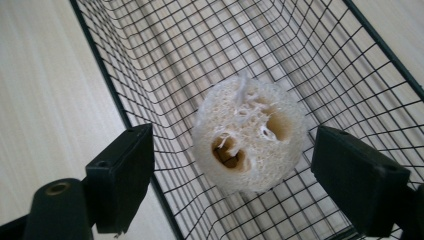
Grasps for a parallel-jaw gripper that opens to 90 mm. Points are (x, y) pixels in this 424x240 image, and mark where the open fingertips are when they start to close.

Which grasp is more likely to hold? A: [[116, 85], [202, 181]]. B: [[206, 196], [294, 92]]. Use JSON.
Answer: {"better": "B", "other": "finger_hits_object"}

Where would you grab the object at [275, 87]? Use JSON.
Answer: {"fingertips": [[191, 107], [309, 171]]}

